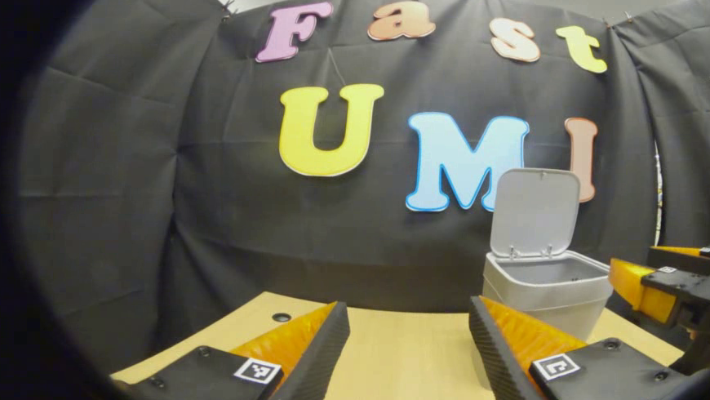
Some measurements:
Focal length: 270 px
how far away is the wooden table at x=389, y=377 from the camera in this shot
30.9 centimetres

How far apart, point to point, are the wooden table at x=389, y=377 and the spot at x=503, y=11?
92.8 centimetres

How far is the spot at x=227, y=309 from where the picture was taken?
64.2 centimetres

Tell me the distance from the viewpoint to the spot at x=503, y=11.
42.0 centimetres

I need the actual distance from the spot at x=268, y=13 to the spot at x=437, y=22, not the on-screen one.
50.6 centimetres

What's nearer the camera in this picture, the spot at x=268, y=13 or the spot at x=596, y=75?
the spot at x=596, y=75

